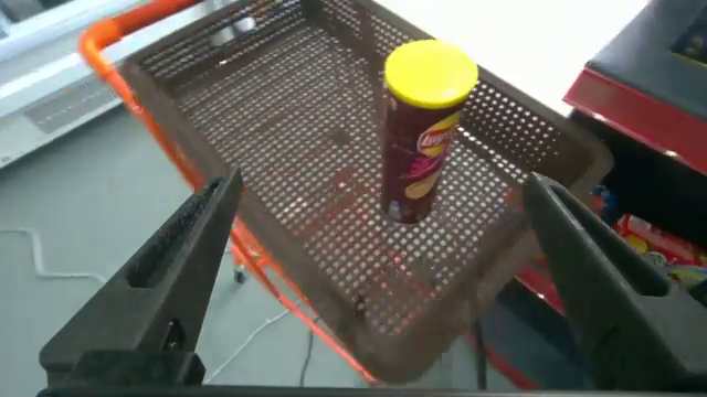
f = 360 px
**how much further is the spot at (124, 147) than the spot at (513, 148) from the cam
Roughly is fine.**
1.04 m

**How far would I have to move to get from the can located at (423, 132) to the spot at (316, 18) in a straight line? Roughly is fine.**
0.38 m

**From this vantage point, how far off is the can located at (423, 132)? Roughly is fine.**
0.32 m

**depth of the spot at (356, 50)
Roughly is fine.**
0.56 m

**Which is farther away in this picture, the spot at (665, 153) or the spot at (447, 116)?**
The spot at (665, 153)

**Depth of the spot at (316, 18) from the viewer? Roughly is fine.**
0.59 m

**Let me check the distance from the spot at (356, 50) to the spot at (167, 341). Roughly is fine.**
0.55 m

**What's the camera's distance to the spot at (167, 341)? Roughly is fine.**
0.08 m

